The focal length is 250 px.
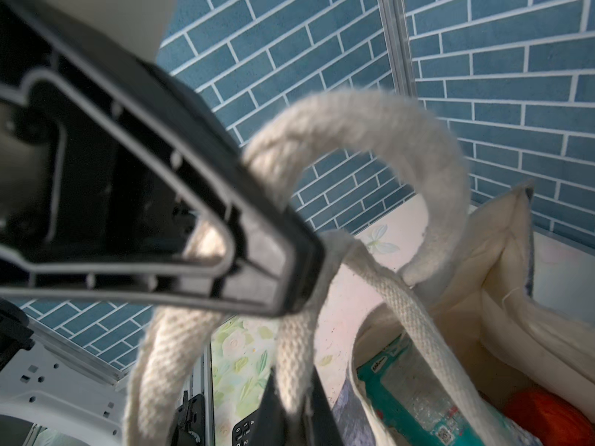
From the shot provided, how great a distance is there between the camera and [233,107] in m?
0.530

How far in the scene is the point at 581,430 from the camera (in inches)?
9.00

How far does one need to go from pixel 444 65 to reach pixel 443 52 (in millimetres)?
23

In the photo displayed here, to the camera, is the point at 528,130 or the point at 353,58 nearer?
the point at 528,130

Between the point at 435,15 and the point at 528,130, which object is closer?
the point at 528,130

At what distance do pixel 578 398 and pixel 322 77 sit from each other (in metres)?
0.600

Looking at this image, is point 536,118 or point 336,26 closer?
point 536,118

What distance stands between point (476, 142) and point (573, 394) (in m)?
0.460

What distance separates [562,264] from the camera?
429mm

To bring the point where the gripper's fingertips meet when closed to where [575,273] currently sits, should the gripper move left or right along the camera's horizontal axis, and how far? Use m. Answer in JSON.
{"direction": "right", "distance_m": 0.448}

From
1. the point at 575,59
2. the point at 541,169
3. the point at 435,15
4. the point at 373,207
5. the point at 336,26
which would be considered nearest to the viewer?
the point at 575,59

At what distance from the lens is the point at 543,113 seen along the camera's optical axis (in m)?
0.415

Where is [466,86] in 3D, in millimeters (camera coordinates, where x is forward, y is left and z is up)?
(506, -325, 246)

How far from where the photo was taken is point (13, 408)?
22.1 centimetres

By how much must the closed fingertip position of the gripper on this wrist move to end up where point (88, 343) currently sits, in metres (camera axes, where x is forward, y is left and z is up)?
(0.530, 0.539, -0.240)

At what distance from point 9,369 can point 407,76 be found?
79.3 centimetres

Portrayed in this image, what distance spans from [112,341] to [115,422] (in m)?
0.454

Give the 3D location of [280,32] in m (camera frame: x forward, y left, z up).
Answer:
(0.509, 0.033, 0.351)

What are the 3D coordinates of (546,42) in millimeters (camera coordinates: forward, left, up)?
(370, -345, 235)

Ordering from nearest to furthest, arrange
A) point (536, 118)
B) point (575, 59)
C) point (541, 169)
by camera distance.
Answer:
point (575, 59), point (536, 118), point (541, 169)

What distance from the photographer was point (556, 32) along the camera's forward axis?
1.170 feet

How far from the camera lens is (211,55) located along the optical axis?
0.483m

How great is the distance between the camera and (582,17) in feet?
1.078

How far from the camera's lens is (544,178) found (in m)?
0.462

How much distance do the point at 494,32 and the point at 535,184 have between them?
0.259 metres

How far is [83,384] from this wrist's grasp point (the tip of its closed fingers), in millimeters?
324

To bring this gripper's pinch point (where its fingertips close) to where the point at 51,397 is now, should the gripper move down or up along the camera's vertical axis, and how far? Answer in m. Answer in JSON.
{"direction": "down", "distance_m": 0.112}
